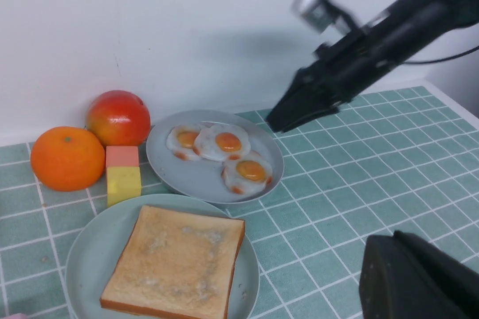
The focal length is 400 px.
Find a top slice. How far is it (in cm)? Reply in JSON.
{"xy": [171, 278], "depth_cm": 36.3}
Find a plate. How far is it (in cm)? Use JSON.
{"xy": [100, 242], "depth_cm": 41.0}
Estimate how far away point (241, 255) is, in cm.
42.5
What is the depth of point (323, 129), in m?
0.649
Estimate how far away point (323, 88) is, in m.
0.416
